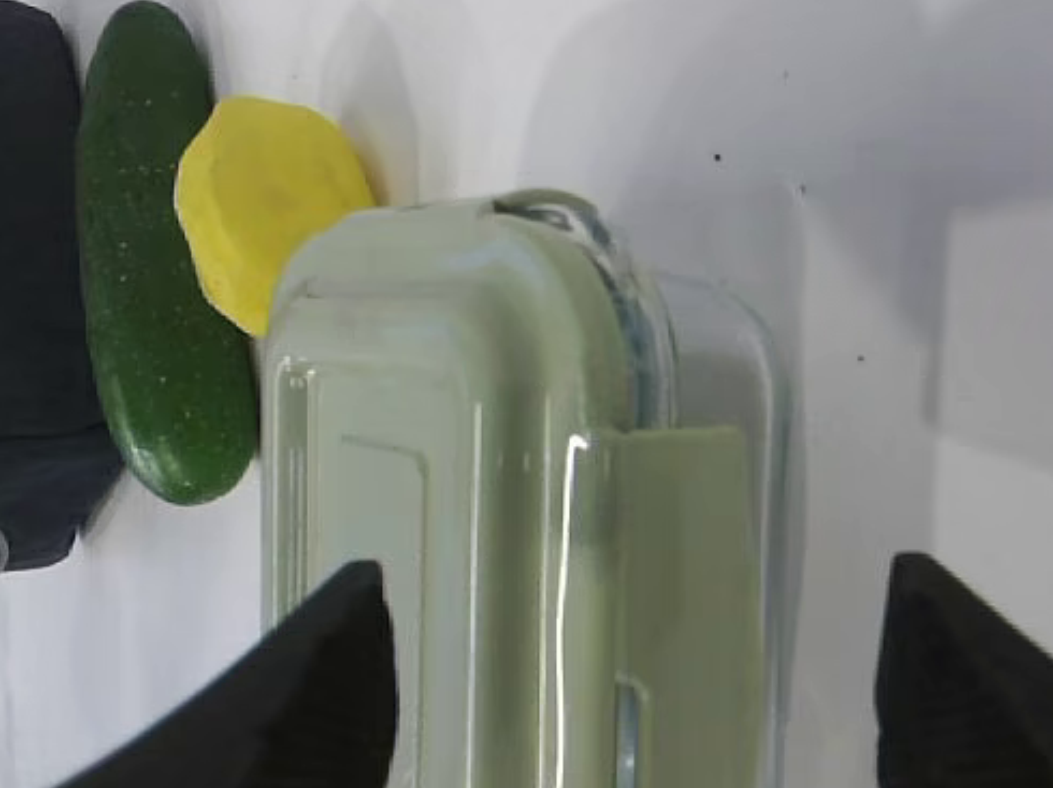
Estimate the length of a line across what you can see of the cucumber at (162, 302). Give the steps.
Actual size ≈ 17.3 cm
Edge pixels: (119, 11), (193, 504)
Apparent size = √((193 - 119)² + (504 - 11)²) = 499 px
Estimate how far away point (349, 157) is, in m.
0.277
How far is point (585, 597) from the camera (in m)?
0.142
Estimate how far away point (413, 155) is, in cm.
27.5
